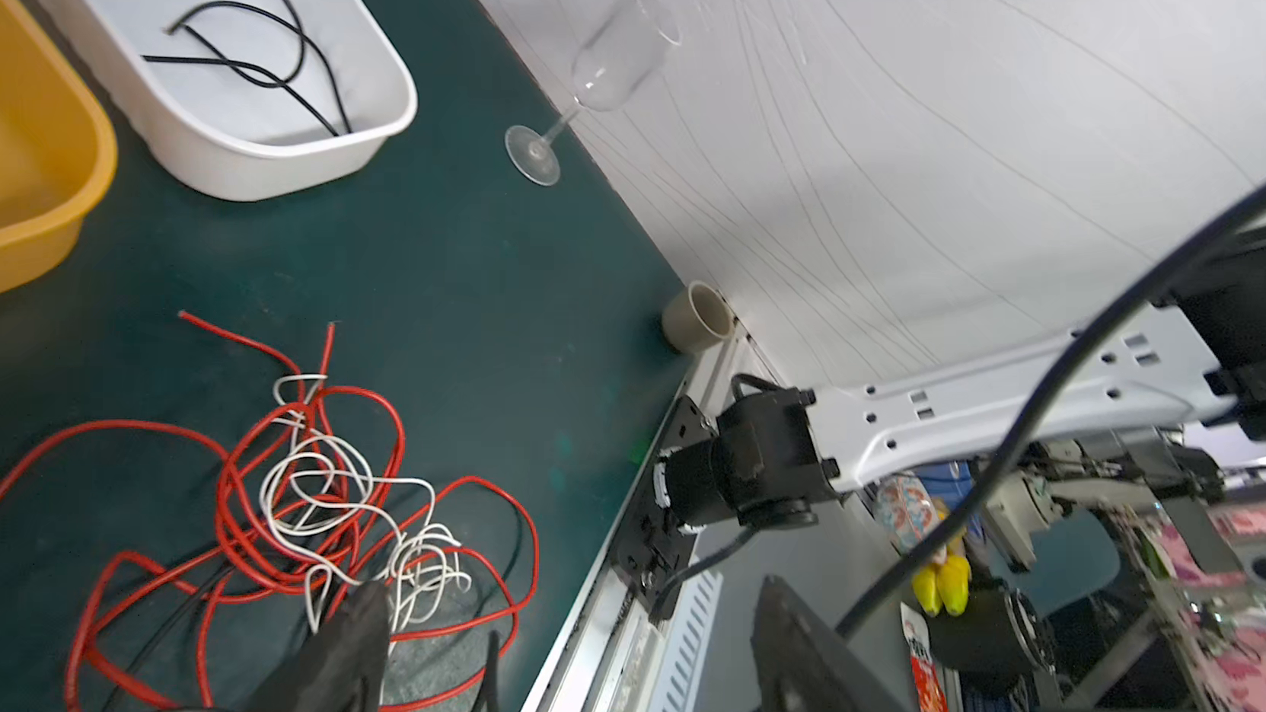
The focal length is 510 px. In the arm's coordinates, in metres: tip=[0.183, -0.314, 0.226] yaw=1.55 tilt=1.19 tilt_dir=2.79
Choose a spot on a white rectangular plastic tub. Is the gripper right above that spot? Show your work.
White rectangular plastic tub: pixel (231, 145)
Where the gripper would land: (254, 670)
Offset right in the picture ~ -0.090 m
Offset up in the picture ~ 0.202 m
Picture right, in the arm's axes = (cos(yaw), sin(yaw)) = (cos(1.55), sin(1.55)) = (0.021, 1.000)
Picture up, in the arm's axes = (-sin(yaw), cos(yaw)) = (-1.000, 0.021)
Move = offset right * picture right + offset up * picture up = -0.090 * (0.021, 1.000) + 0.202 * (-1.000, 0.021) = (-0.204, -0.086) m
Target = tip + move = (0.183, -0.314) + (-0.204, -0.086) = (-0.021, -0.400) m
Length of the move = sqrt((-0.204)**2 + (-0.086)**2) = 0.221 m
Lined up (within 0.02 m)? 0.221 >= 0.02, so no
